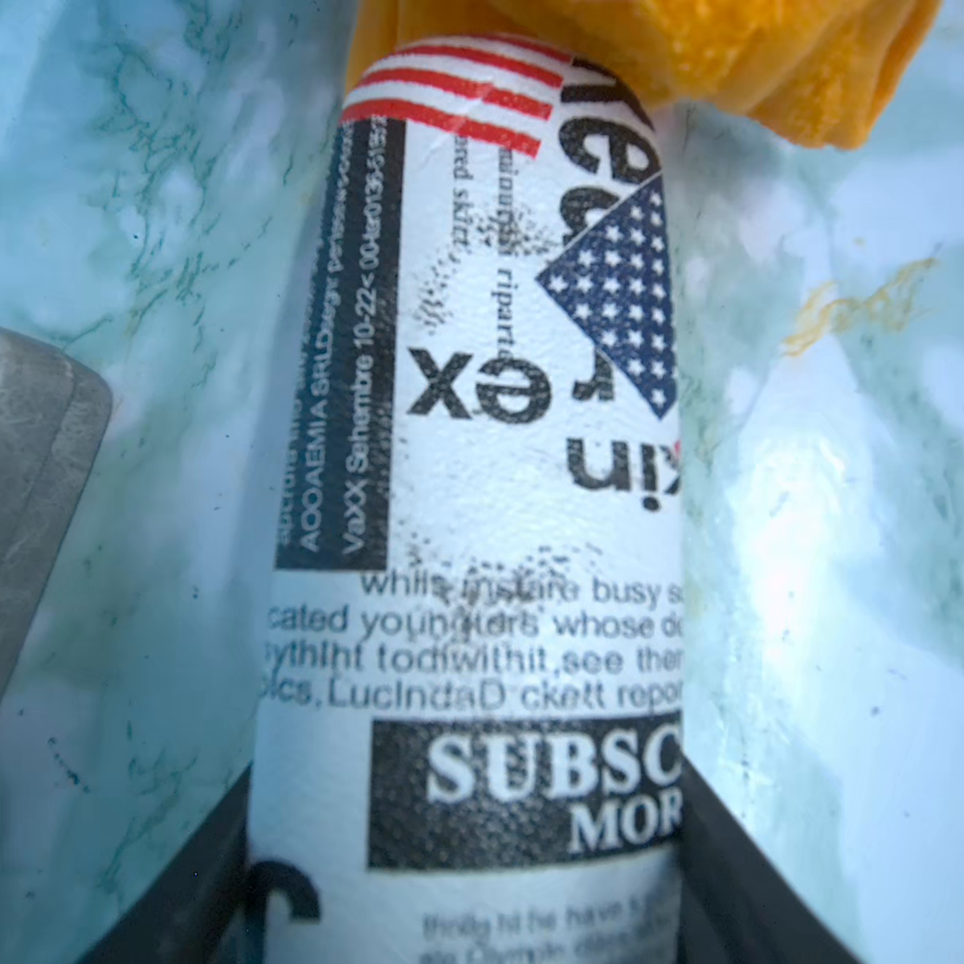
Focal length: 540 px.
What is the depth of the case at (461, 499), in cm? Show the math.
Actual span ≈ 5.6 cm
Opposite edges: (279, 497), (679, 502)
Span in pixels = sqrt((679 - 279)^2 + (502 - 497)^2) = 400 px
Distance = focal length * actual span / span in pixels = 540 * 5.6 / 400 = 7.6 cm
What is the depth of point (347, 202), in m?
0.082
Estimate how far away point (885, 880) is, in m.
0.109
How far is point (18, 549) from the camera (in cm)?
12.1
